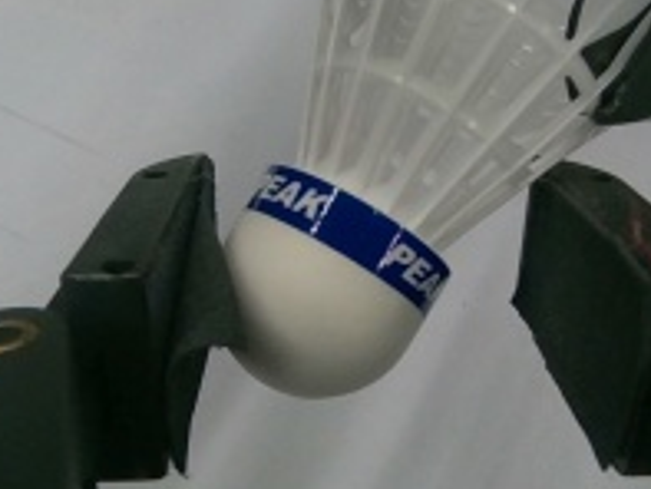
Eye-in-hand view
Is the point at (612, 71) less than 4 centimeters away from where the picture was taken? no
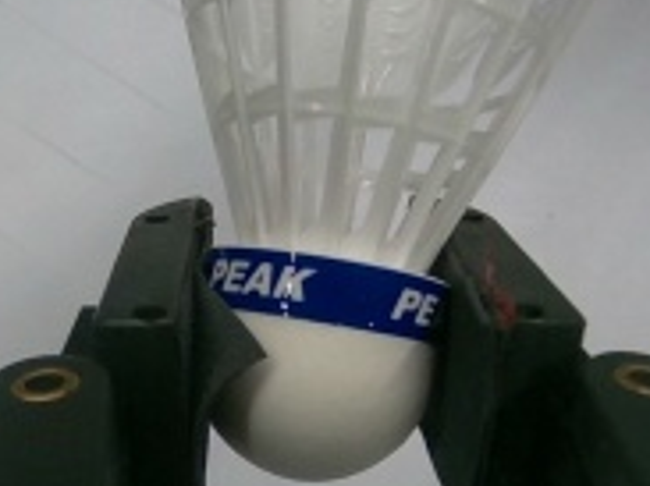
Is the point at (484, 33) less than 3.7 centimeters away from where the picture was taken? no
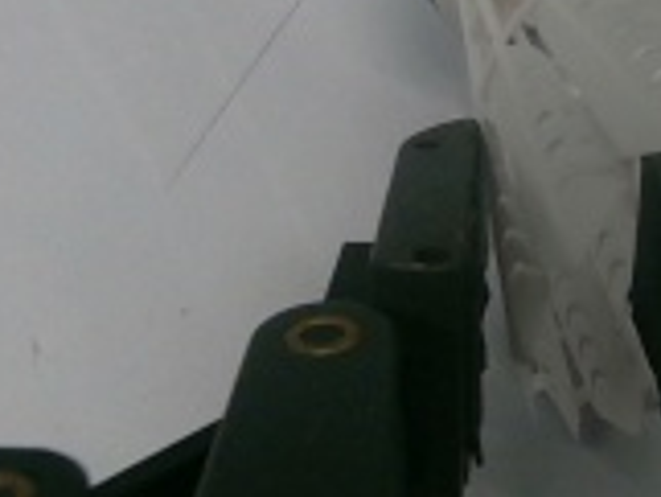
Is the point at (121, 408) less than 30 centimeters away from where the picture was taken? yes
